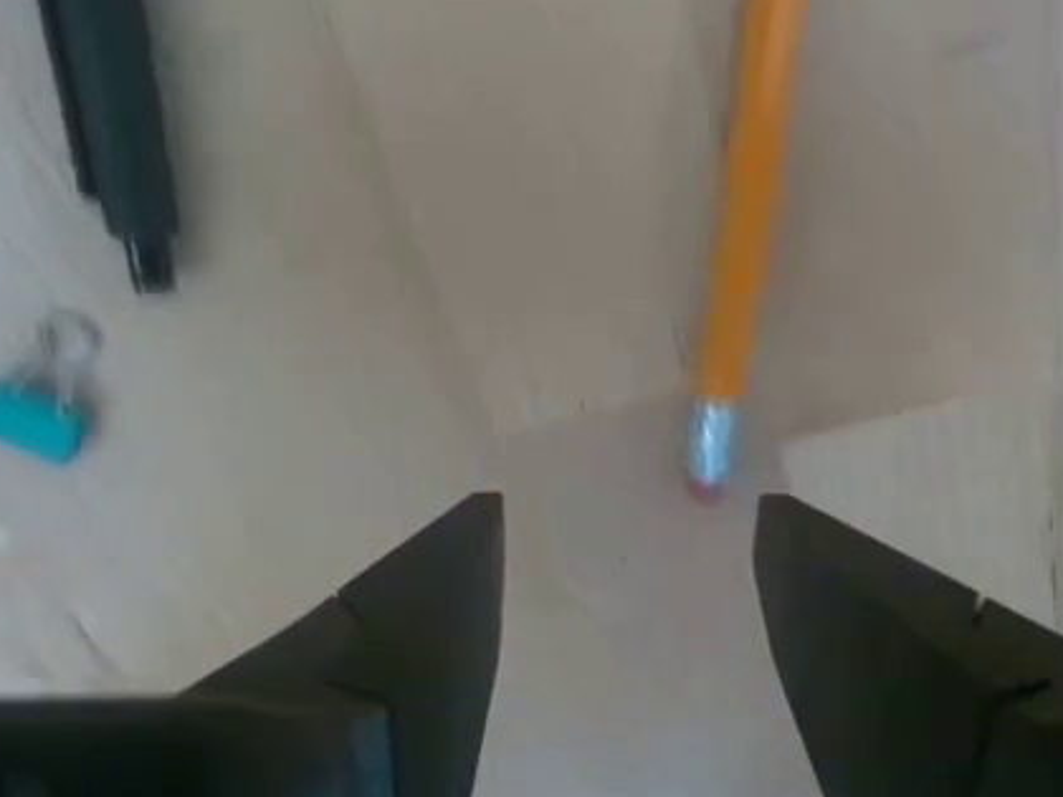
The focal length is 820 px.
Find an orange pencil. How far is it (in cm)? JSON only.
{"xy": [740, 228], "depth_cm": 11.9}
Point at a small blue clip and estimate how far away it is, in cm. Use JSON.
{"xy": [36, 416], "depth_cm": 13.2}
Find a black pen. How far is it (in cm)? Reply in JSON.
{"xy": [107, 107], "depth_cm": 10.7}
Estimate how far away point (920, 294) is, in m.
0.126
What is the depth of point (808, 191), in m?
0.118
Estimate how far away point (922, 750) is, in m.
0.067
